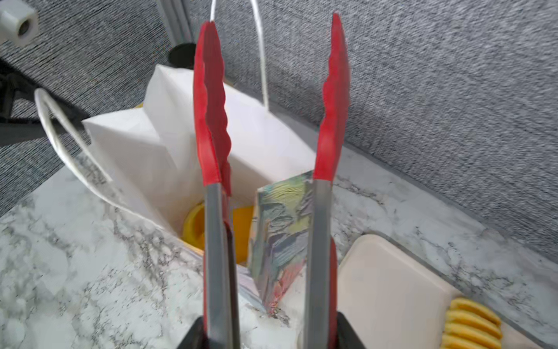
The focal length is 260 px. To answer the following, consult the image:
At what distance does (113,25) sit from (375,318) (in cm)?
72.3

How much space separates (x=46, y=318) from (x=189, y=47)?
0.551m

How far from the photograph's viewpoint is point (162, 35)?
66.2 cm

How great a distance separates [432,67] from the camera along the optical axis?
377 millimetres

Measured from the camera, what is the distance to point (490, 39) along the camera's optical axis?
317mm

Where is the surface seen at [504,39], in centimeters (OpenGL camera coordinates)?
(25.2, 14.0, -31.0)

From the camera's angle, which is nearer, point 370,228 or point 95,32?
point 370,228

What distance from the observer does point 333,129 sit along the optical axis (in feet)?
0.349

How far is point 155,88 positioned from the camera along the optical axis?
0.858 feet

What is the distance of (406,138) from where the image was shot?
47.8cm

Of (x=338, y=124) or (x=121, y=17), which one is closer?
(x=338, y=124)

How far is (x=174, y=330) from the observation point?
38.5 cm

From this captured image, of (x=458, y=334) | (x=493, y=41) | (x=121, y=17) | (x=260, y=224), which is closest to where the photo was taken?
(x=260, y=224)

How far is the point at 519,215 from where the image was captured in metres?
0.442

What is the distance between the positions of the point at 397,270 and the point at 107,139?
0.432m

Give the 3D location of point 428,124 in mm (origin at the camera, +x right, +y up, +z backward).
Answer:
(239, 74, -435)

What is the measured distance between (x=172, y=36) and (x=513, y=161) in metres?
0.748

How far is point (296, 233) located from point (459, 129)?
0.304 meters

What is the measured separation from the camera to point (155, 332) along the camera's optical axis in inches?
15.09

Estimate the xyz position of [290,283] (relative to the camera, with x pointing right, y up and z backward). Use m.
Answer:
(0.017, -0.160, -0.405)

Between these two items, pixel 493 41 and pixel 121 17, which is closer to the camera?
pixel 493 41

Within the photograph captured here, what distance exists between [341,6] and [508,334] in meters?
0.504

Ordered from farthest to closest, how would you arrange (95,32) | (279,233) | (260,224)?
(95,32)
(279,233)
(260,224)
